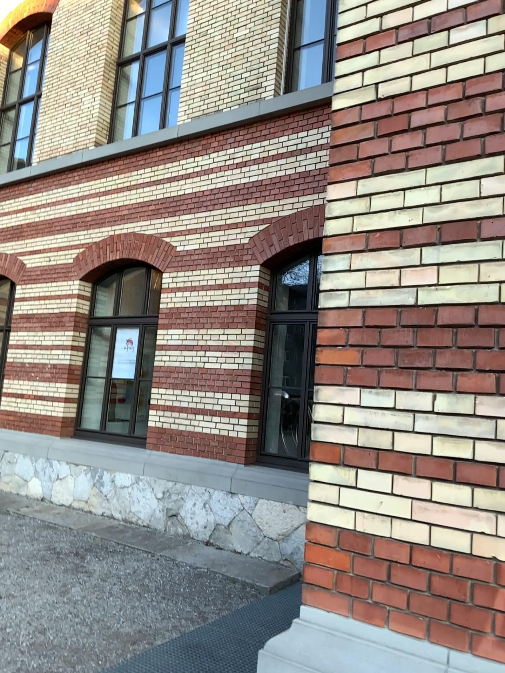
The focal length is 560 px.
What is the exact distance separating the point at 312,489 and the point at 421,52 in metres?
1.63

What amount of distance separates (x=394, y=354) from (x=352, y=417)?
0.27m

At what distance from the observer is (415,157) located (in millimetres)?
1981

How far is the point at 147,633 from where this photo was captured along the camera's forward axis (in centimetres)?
405

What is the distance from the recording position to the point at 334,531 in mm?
1944

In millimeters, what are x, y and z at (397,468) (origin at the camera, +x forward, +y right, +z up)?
(1849, 482, -459)

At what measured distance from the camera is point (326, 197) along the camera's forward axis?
2193mm

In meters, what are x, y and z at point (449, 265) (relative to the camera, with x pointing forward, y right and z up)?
(1.85, 0.65, 0.21)

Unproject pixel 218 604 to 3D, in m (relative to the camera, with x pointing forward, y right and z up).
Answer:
(4.42, -0.26, -2.18)

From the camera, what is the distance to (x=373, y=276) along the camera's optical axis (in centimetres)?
200

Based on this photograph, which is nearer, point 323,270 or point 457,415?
point 457,415

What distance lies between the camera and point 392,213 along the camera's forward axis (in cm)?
200

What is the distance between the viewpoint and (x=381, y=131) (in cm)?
207

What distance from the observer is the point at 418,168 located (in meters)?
1.97

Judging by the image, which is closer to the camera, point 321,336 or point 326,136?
point 321,336

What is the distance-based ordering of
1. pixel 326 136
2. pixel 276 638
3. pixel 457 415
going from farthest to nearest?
pixel 326 136
pixel 276 638
pixel 457 415

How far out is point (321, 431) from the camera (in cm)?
203

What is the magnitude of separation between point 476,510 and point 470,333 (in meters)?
0.54

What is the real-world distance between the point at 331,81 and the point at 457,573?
185 centimetres

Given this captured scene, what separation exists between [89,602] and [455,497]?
3.40m

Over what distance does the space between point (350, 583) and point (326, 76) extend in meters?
1.93

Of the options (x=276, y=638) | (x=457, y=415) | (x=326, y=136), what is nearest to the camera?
(x=457, y=415)

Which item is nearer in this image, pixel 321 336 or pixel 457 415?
pixel 457 415
